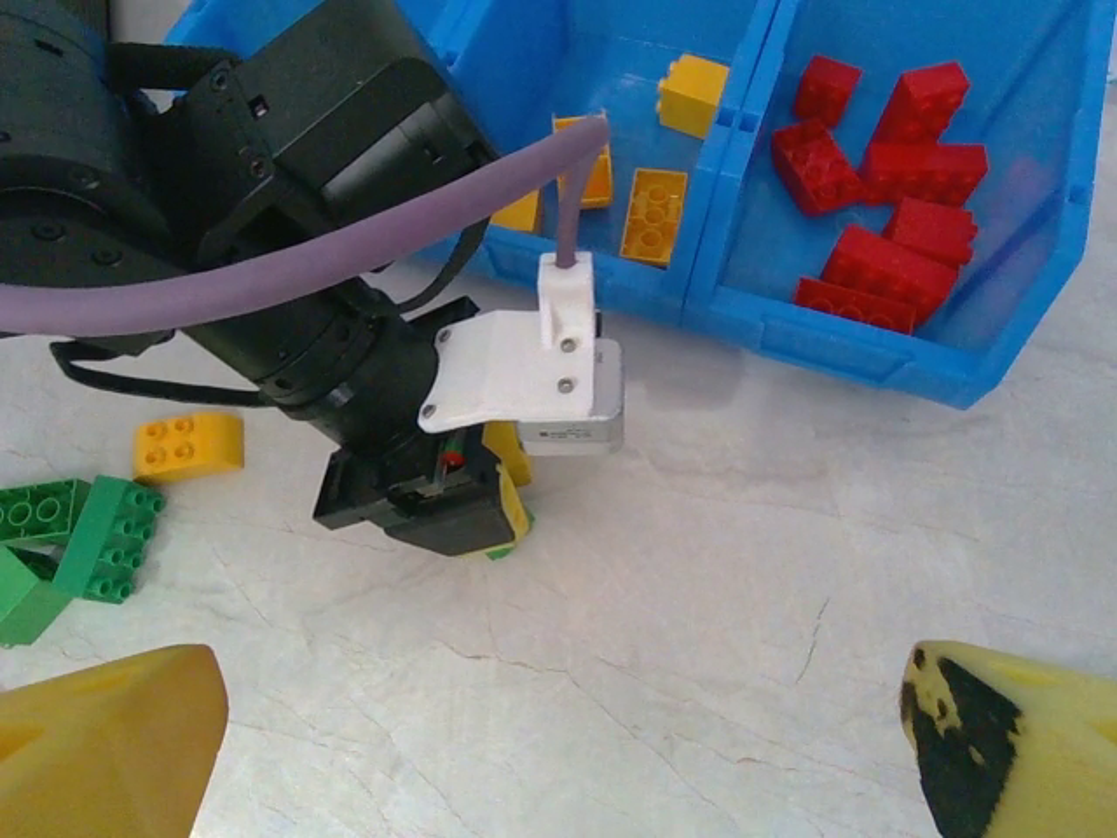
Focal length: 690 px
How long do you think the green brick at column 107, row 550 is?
6.1 cm
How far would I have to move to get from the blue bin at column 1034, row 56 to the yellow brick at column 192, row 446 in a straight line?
51.2 cm
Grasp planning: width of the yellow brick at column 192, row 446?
3.6 cm
